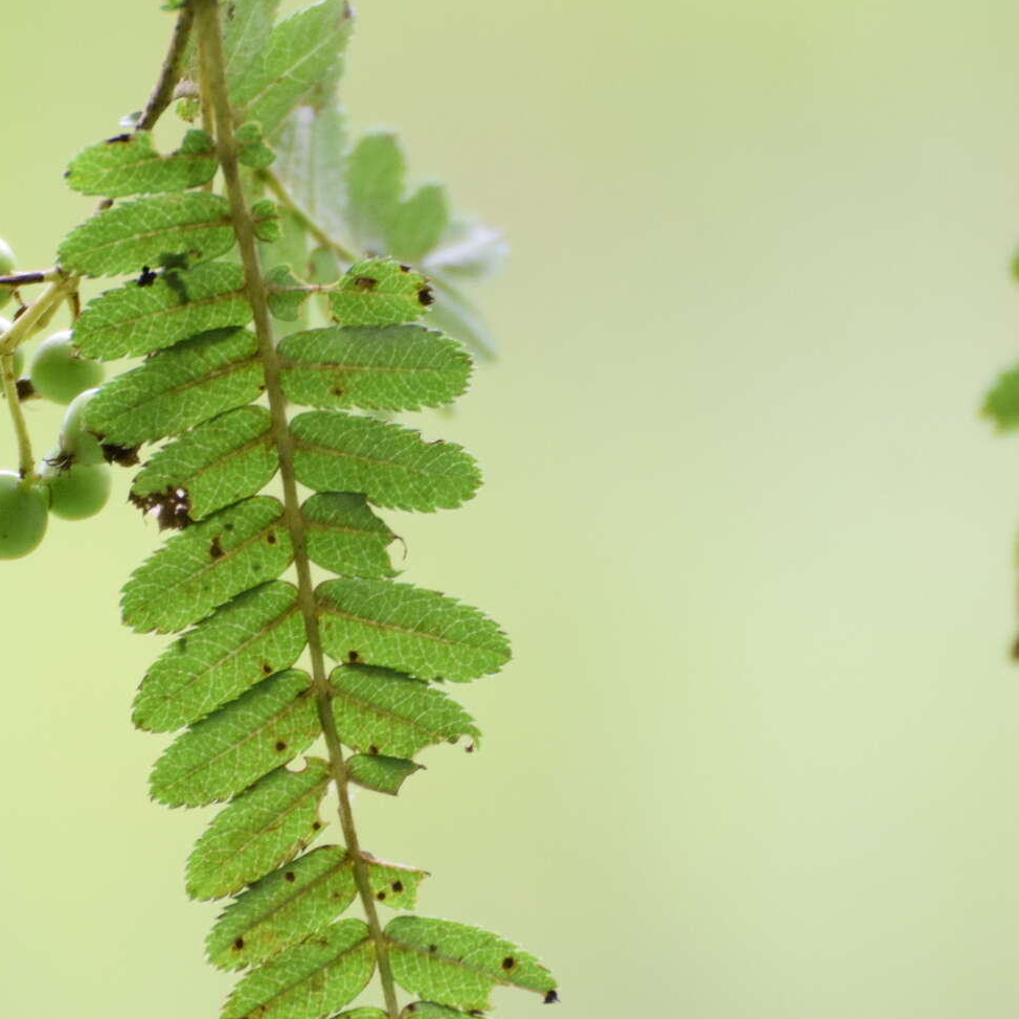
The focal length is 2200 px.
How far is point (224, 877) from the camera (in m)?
0.165
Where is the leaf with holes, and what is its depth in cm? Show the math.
Position in the image: (460, 963)
Opposite edges: (390, 948), (555, 983)
Apparent size = √((555 − 390)² + (983 − 948)²) = 169 px
Physical size ≈ 1.3 cm
Distance from the camera = focal length × physical size / apparent size = 2200 × 1.3 / 169 = 16.9 cm
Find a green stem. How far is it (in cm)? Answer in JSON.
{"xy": [292, 513], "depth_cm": 16.3}
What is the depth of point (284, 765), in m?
0.166
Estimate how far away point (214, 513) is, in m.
0.162
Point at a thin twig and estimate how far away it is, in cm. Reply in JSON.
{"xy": [170, 65], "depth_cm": 15.2}
